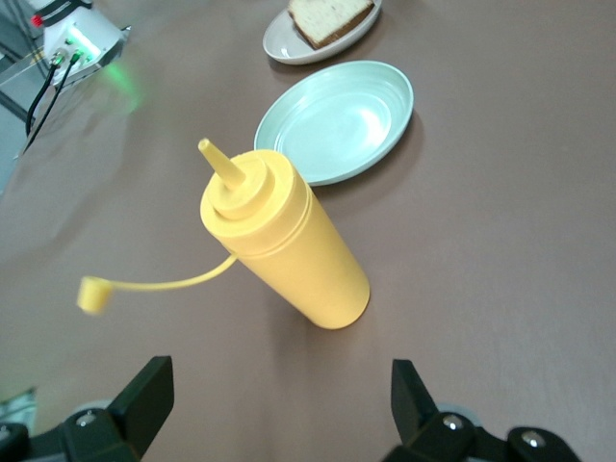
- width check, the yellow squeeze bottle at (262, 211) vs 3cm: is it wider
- yes
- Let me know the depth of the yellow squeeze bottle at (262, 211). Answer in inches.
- The yellow squeeze bottle at (262, 211) sits about 7.7in away.
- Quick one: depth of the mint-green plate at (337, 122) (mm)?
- It's about 458mm away.
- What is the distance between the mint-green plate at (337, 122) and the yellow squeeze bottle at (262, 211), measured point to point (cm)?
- Approximately 29.5cm.
